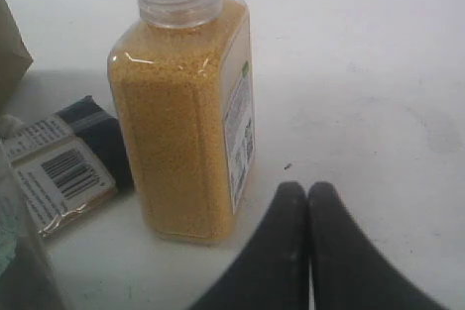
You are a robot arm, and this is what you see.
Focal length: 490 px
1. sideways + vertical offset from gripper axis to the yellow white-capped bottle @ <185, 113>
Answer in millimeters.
56 mm left, 21 mm down
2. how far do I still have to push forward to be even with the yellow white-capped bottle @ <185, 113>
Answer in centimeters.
12.2 cm
